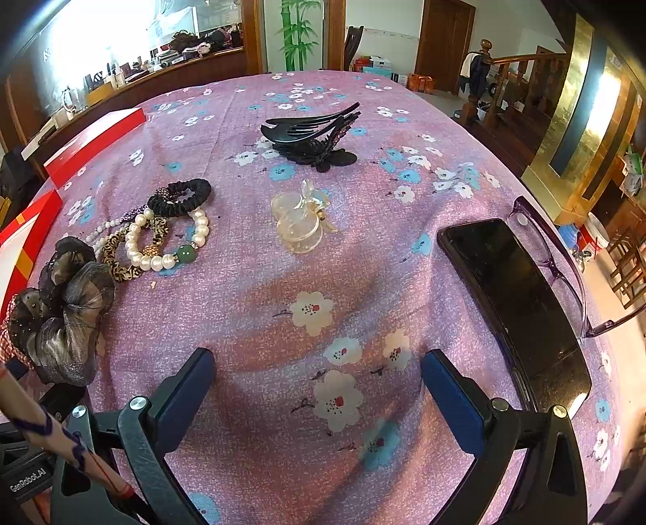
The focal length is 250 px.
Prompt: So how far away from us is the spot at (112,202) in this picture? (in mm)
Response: 187 millimetres.

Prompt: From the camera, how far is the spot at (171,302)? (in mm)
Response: 128 millimetres.

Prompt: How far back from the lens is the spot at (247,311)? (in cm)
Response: 13 centimetres.

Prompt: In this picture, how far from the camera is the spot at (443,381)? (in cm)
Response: 8 centimetres.

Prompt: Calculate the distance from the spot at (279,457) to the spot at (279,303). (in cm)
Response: 8 centimetres.

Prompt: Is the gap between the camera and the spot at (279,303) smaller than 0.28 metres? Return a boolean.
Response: True

